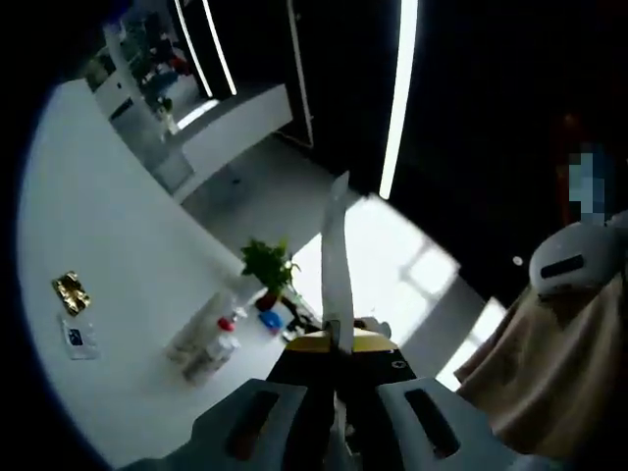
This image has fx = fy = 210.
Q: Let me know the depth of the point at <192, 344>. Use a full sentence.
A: The point at <192, 344> has a depth from the camera of 27 cm.
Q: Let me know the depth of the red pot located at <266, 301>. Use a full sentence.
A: The red pot located at <266, 301> has a depth from the camera of 108 cm.
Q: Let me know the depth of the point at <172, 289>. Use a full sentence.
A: The point at <172, 289> has a depth from the camera of 41 cm.
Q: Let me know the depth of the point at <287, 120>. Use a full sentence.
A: The point at <287, 120> has a depth from the camera of 273 cm.
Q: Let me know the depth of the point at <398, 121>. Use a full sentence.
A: The point at <398, 121> has a depth from the camera of 161 cm.
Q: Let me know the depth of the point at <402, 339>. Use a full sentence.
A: The point at <402, 339> has a depth from the camera of 212 cm.
